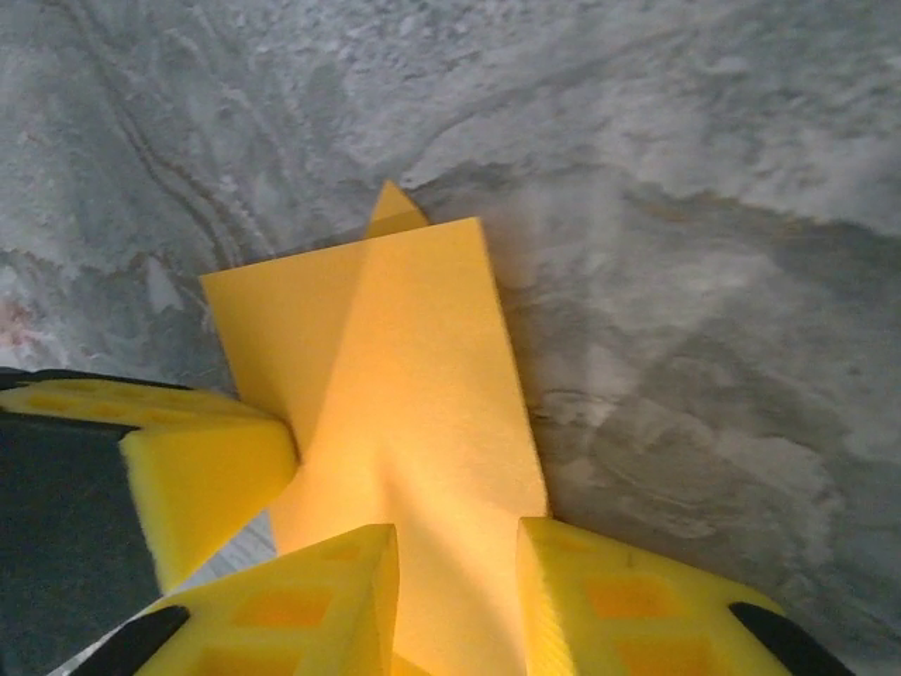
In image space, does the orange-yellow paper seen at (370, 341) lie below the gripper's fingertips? Nope.
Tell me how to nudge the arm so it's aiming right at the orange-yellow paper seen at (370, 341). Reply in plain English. That's 1.7 cm left and 2.5 cm up.
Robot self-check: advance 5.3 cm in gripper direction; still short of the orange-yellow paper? Nope
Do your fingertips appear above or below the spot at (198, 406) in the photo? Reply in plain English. The fingertips appear below the spot at (198, 406) in the photo.
